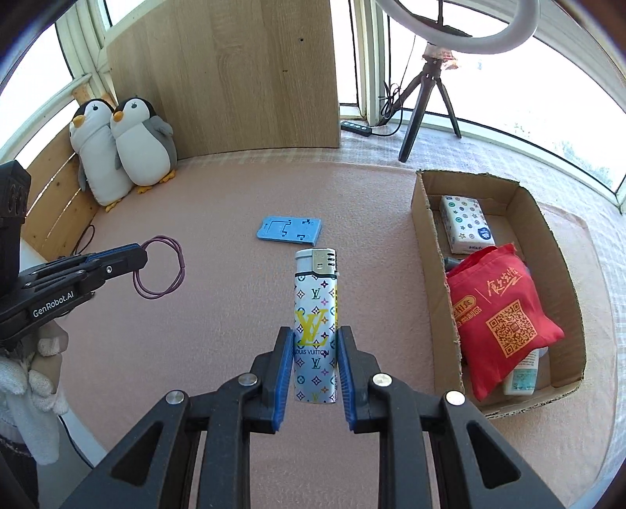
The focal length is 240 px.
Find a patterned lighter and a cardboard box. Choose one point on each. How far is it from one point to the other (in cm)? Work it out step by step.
Patterned lighter: at (316, 266), depth ≈ 12.6 cm
Cardboard box: at (513, 216), depth ≈ 24.6 cm
Offset across the image ≈ 28.8 cm
Depth offset = 24.6 − 12.6 = 12.0 cm
Distance = √(offset across the image² + depth offset²) = √(28.8² + 12.0²) = 31.2 cm
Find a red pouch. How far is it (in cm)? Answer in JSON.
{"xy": [500, 318], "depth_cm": 14.2}
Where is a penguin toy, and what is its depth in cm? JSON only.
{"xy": [142, 135], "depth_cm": 33.0}
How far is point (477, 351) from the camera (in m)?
0.149
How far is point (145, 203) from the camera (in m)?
0.401
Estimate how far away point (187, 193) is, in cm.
38.6
